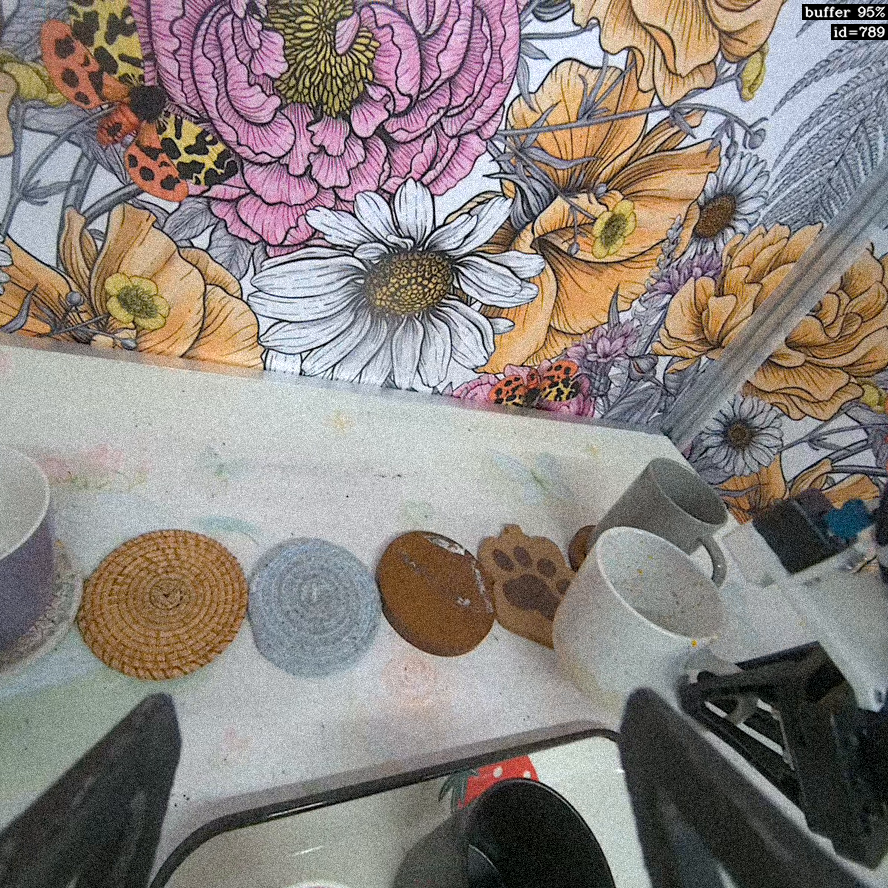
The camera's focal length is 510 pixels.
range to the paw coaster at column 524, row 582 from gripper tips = 42.0 cm
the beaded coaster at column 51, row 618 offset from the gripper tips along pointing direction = 17.9 cm
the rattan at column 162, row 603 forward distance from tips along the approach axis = 20.8 cm
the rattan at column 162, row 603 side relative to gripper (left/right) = left
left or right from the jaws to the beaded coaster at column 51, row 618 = left
